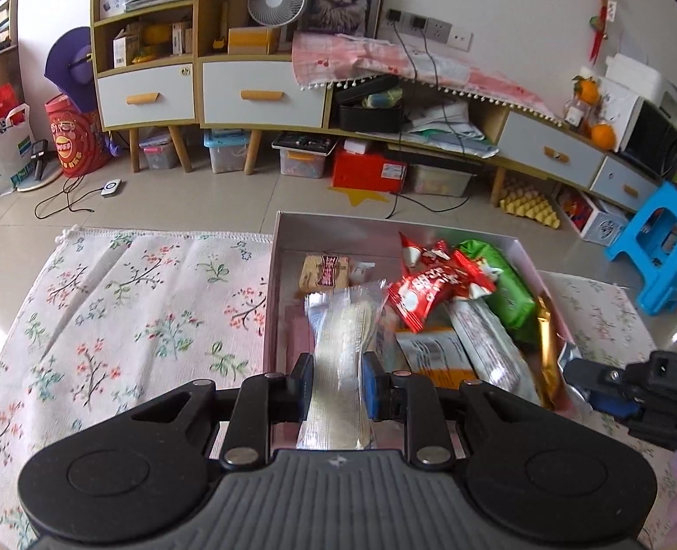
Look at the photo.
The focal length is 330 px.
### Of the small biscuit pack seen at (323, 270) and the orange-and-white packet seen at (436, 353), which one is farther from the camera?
The small biscuit pack.

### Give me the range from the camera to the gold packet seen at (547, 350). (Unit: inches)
About 8.8 inches.

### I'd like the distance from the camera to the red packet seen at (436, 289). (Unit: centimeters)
About 23.2 centimeters.

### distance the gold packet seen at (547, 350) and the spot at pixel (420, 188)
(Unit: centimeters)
About 91.3 centimeters.

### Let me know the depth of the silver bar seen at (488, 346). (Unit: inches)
About 8.0 inches.

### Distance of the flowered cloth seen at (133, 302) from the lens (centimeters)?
About 24.3 centimeters.

